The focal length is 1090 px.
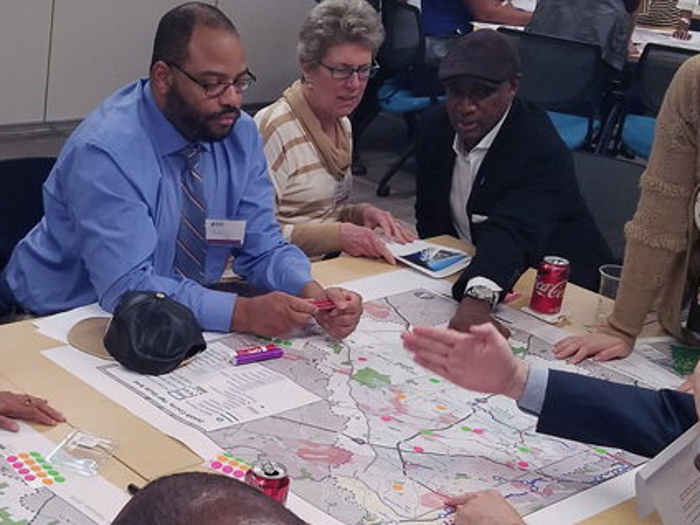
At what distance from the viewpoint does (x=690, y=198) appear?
285 cm

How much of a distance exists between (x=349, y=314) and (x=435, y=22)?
4767 millimetres

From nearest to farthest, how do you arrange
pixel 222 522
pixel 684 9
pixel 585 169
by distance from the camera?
pixel 222 522 < pixel 585 169 < pixel 684 9

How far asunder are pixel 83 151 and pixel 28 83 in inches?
157

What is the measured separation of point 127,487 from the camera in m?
1.74

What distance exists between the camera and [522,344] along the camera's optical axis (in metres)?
2.68

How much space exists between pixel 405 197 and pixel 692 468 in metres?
4.96

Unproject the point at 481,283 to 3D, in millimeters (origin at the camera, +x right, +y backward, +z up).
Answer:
(311, -2752, -51)

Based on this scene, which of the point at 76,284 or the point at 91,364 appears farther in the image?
the point at 76,284

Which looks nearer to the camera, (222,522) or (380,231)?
(222,522)

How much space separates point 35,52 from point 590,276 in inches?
157

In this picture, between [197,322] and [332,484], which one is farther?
[197,322]

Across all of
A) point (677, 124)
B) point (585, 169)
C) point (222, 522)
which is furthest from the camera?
point (585, 169)

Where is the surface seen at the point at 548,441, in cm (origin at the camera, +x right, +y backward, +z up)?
(38, -223, -35)

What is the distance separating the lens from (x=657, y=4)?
7.60 m

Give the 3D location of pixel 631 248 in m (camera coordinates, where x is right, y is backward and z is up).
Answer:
(0.67, -2.82, 0.03)

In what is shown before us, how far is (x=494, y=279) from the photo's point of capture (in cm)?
294

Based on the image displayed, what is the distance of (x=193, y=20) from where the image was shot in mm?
2656

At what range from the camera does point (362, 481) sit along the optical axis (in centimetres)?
194

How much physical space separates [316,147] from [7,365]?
155cm

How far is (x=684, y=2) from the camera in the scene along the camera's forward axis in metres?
7.91

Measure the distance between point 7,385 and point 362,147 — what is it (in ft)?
18.5

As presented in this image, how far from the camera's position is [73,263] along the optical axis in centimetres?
268
